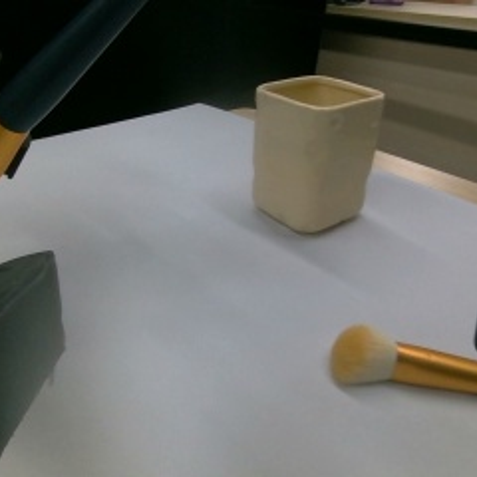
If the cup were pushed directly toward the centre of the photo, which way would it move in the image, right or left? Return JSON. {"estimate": "left"}
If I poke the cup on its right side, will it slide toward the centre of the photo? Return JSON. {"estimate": "yes"}
